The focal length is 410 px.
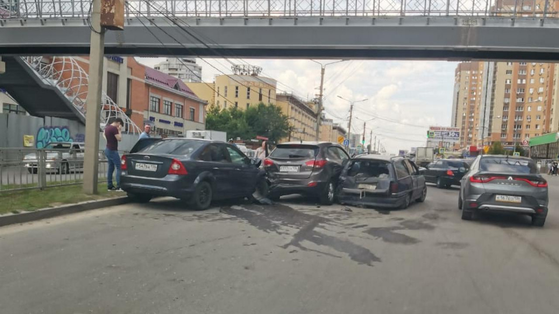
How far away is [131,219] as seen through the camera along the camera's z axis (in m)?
7.81

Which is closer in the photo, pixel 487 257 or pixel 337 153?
pixel 487 257

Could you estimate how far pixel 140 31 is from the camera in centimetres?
1596

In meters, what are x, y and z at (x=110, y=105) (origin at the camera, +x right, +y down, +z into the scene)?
(-12.94, -3.92, 31.02)

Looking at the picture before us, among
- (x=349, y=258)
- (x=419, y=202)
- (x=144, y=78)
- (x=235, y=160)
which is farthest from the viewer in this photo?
(x=144, y=78)

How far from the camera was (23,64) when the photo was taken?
2339cm

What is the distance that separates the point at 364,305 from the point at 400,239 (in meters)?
3.31

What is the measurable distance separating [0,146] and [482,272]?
80.0ft

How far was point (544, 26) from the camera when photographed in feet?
44.7

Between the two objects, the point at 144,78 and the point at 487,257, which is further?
the point at 144,78

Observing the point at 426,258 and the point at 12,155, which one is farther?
the point at 12,155

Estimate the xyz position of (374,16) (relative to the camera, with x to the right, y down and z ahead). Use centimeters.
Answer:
(337, -500, 1444)

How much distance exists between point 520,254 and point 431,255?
1.48 metres

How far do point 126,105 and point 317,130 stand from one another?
18417 millimetres

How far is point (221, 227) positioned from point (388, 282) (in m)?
3.53

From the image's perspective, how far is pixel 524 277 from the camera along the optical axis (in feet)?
16.5

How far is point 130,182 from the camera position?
9031mm

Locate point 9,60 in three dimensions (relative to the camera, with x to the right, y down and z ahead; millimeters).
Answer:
(-15462, -5487, 23203)

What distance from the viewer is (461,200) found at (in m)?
11.0

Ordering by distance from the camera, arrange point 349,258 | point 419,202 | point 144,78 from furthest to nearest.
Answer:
point 144,78
point 419,202
point 349,258

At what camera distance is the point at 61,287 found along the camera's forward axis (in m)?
4.12

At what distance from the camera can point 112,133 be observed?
33.2ft

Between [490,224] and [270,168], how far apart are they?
212 inches
